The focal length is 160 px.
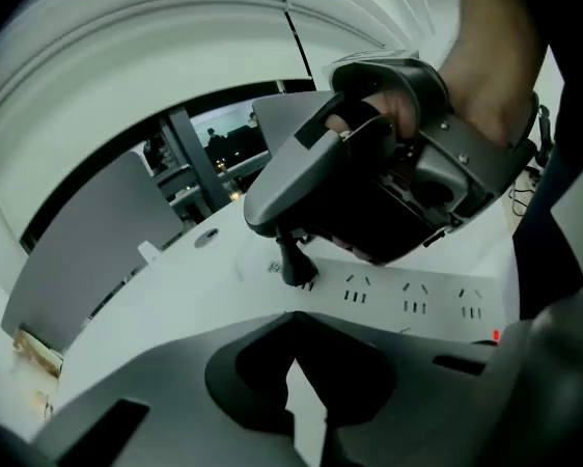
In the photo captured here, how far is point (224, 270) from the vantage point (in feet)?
0.73

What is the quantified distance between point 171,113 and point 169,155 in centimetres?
17.9

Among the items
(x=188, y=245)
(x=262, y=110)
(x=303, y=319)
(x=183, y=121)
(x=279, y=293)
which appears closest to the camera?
(x=303, y=319)

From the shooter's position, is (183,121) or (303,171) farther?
(183,121)

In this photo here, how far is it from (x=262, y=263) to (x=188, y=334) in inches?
5.26

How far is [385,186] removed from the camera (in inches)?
4.03

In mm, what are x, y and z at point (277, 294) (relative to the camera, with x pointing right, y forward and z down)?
(-15, 164, 66)

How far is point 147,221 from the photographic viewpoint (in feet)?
0.99

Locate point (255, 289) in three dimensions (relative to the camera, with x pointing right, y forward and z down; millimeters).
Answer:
(-43, 178, 66)

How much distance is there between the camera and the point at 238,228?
0.31 m

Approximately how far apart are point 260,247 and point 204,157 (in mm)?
611

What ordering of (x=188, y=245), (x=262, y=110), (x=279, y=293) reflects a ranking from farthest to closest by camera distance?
1. (x=262, y=110)
2. (x=188, y=245)
3. (x=279, y=293)

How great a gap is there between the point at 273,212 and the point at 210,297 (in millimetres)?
162

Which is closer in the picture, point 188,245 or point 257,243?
point 257,243

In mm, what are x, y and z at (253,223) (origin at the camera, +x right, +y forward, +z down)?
(-27, 111, -7)

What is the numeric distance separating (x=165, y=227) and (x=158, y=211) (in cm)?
4.6

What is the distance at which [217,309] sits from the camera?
0.554ft

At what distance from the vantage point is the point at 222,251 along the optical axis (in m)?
0.26

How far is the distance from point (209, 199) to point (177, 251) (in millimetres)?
448

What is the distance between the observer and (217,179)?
2.182 ft

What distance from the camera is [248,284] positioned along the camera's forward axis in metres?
0.19

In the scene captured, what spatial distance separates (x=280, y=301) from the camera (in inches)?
6.11

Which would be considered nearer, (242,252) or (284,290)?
(284,290)
